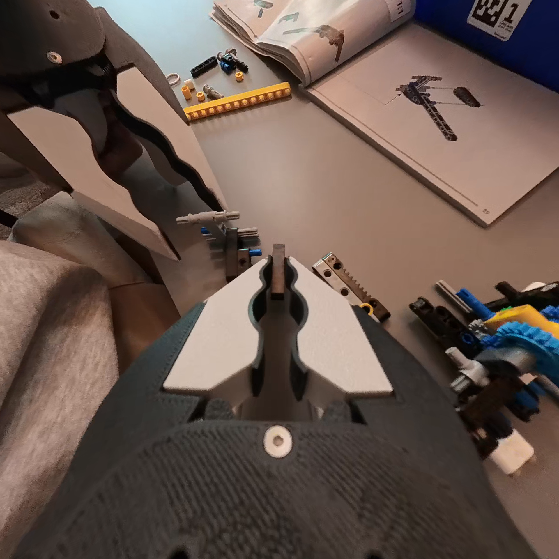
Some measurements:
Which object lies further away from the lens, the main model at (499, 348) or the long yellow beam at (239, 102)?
the long yellow beam
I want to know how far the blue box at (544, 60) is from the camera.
17.6 centimetres
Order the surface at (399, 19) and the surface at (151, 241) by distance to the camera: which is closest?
the surface at (151, 241)
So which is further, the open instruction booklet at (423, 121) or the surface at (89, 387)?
the open instruction booklet at (423, 121)
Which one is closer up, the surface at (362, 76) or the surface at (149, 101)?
the surface at (149, 101)
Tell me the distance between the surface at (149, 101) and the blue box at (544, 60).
28.7 centimetres
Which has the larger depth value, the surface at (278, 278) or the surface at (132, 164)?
the surface at (132, 164)
